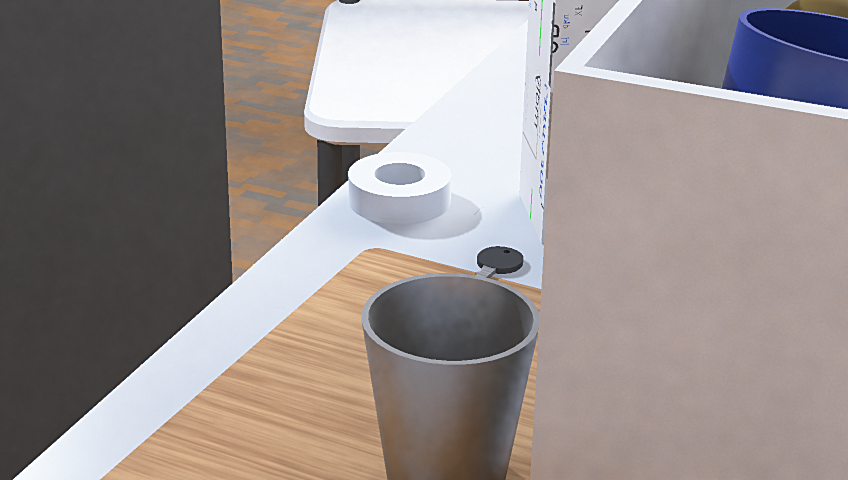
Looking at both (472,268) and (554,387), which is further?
(472,268)

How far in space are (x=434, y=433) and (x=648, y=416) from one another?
9.6 centimetres

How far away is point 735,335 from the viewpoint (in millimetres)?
633

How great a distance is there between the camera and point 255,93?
302.3 cm

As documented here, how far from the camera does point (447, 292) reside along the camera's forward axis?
2.446 feet

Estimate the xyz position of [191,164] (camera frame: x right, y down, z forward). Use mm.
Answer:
(-216, -70, 1490)

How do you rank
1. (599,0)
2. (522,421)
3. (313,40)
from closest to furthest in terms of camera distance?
(522,421) → (599,0) → (313,40)

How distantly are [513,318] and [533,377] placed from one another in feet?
0.33

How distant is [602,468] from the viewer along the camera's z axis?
686mm

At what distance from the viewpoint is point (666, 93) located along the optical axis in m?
0.60

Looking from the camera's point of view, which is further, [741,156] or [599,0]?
[599,0]

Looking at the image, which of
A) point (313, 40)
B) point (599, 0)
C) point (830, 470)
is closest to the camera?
point (830, 470)

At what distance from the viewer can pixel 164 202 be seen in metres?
1.46

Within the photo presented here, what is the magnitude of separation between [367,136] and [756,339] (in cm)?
117.8

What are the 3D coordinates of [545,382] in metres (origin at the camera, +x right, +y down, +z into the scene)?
(0.051, 0.060, 0.678)

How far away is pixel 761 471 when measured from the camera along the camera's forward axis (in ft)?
2.15

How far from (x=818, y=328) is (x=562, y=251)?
10.5 centimetres

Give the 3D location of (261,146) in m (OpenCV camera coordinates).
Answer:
(-0.285, -0.164, 2.812)

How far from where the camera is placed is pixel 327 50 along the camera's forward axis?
1.97 metres

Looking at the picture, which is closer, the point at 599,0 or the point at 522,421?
the point at 522,421

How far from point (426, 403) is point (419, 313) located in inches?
2.62

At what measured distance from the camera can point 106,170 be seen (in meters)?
1.36

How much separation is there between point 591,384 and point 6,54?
2.235 ft
